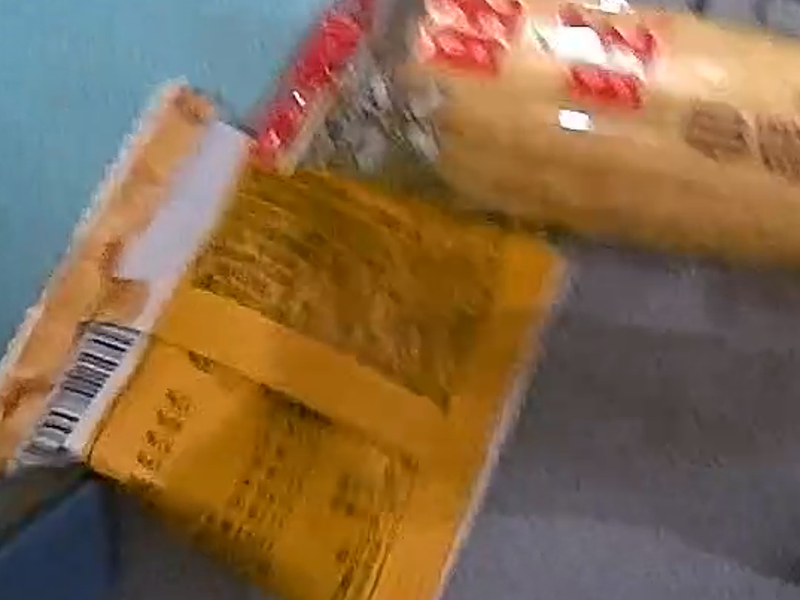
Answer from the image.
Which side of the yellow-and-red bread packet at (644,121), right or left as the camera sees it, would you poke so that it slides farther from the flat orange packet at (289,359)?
left
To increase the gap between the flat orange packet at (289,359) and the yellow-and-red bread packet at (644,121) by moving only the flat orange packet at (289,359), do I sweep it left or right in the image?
left
